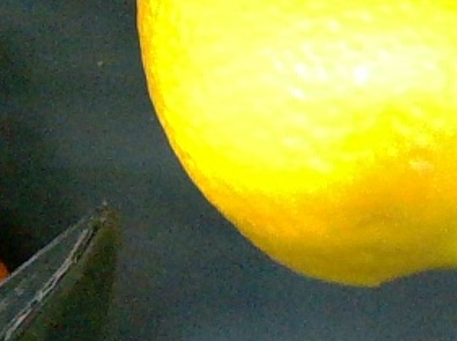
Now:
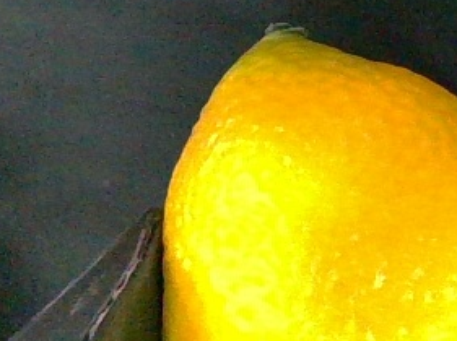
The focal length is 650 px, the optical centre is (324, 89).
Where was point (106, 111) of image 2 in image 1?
[90, 1]
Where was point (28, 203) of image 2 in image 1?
[37, 90]
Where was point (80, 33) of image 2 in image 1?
out of view
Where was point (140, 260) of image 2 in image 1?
on the gripper
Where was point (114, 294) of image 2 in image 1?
on the gripper
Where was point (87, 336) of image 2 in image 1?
on the gripper
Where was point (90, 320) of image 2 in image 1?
on the gripper
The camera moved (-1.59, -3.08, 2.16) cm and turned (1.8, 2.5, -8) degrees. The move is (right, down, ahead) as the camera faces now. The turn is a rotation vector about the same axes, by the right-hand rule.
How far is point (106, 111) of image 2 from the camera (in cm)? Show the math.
In image 1: (90, 1)
Lens distortion: small
Without the rotation = (90, 1) rotated by (-1.8, -2.5, 8) degrees = (72, -14)
Disparity in y = -14 − 111 = -125 px
Pixels from centre = -14 − 89 = -103 px
Depth = (focal length × move down − pixels from centre × move ahead) ÷ disparity = (650 × (-3.08) − (-103) × 2.16) ÷ (-125) = (-2002 − (-222.48)) ÷ (-125) = -1779.52 ÷ (-125) = 14.2 cm
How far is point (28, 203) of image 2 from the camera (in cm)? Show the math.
In image 1: (37, 90)
Lens distortion: small
Without the rotation = (37, 90) rotated by (-1.8, -2.5, 8) degrees = (4, 68)
Disparity in y = 68 − 203 = -135 px
Pixels from centre = 68 − 89 = -21 px
Depth = (focal length × move down − pixels from centre × move ahead) ÷ disparity = (650 × (-3.08) − (-21) × 2.16) ÷ (-135) = (-2002 − (-45.36)) ÷ (-135) = -1956.64 ÷ (-135) = 14.5 cm
